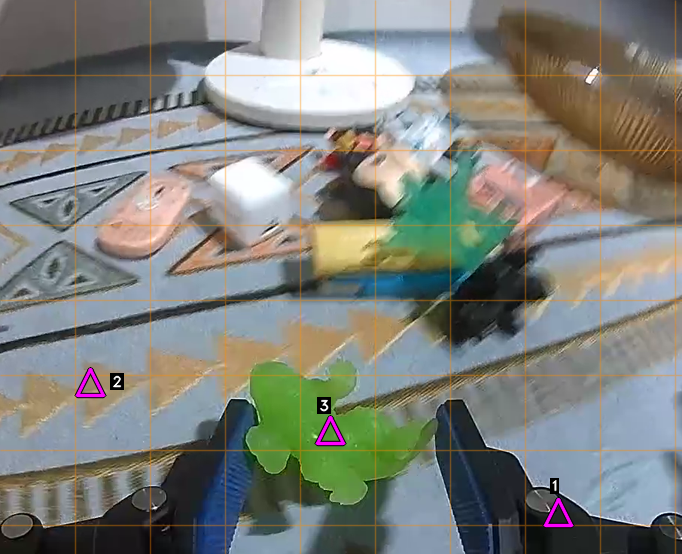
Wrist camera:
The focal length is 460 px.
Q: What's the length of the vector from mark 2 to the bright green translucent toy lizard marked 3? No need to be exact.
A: 10 cm.
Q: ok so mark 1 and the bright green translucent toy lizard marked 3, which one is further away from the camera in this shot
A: The bright green translucent toy lizard marked 3.
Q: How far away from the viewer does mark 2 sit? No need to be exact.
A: 15 cm.
